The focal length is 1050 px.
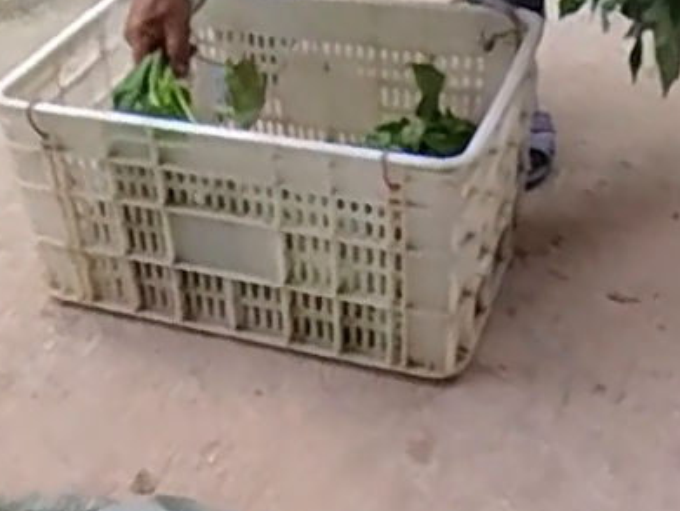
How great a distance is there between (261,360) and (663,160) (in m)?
0.711

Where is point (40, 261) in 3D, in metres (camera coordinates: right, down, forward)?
(-0.397, 0.008, 1.377)

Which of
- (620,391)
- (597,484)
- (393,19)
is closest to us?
(597,484)

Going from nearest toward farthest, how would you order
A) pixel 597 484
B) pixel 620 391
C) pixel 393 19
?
1. pixel 597 484
2. pixel 620 391
3. pixel 393 19

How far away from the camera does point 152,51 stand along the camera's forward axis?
119.3 cm

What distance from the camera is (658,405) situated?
119.1 centimetres

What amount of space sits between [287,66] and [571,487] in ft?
2.277

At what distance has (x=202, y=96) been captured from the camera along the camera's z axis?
1.481m

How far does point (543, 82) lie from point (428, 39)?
44.2 centimetres

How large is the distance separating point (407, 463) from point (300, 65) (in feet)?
1.961

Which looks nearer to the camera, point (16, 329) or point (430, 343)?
point (430, 343)

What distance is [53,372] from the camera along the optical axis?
1.266m

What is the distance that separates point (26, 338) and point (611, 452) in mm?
731

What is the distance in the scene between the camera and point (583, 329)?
51.79 inches

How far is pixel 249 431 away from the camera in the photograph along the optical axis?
1.189 m

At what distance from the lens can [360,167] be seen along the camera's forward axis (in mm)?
1105

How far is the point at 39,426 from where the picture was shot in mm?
1211

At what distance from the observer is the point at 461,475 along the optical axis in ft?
3.690

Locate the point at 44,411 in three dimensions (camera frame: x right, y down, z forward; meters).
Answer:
(-0.351, 0.185, 1.228)

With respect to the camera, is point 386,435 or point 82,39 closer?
point 386,435

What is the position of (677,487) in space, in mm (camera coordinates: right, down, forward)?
(348, 240, 1094)

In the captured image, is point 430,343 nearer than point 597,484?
No

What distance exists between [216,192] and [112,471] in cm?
33.5
